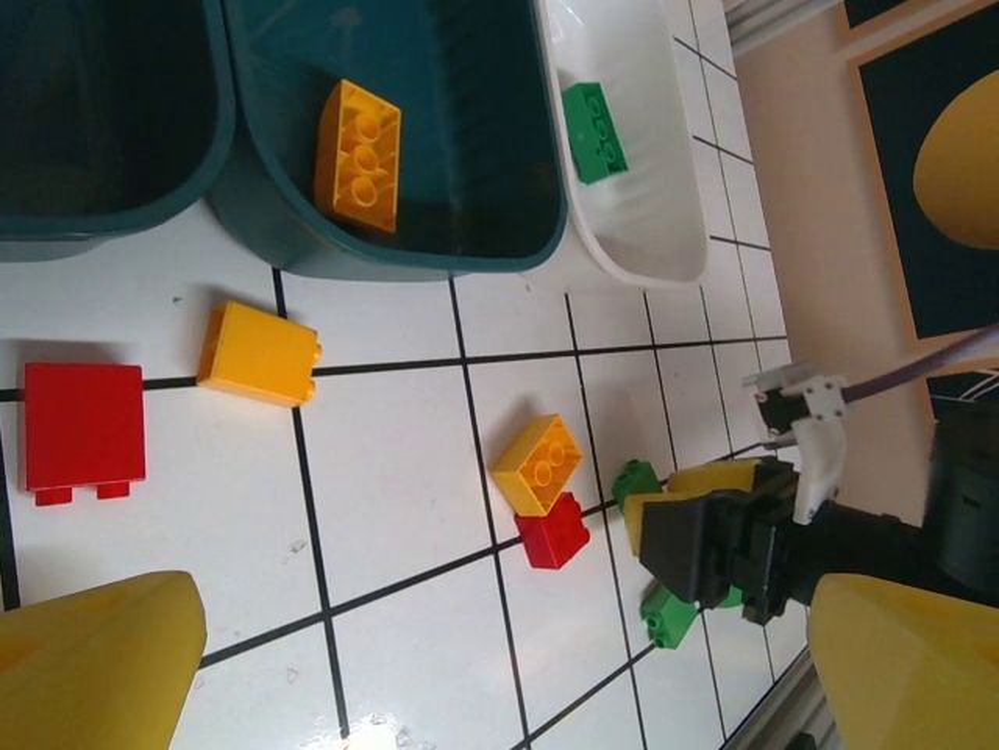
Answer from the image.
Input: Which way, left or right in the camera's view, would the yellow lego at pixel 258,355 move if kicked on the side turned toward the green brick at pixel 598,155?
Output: Left.
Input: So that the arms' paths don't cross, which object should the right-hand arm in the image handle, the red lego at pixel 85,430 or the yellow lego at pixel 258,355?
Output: The yellow lego.
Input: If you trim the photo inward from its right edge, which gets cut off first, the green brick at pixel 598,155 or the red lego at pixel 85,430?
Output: The green brick.
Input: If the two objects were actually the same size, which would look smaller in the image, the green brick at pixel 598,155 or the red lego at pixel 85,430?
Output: The green brick.
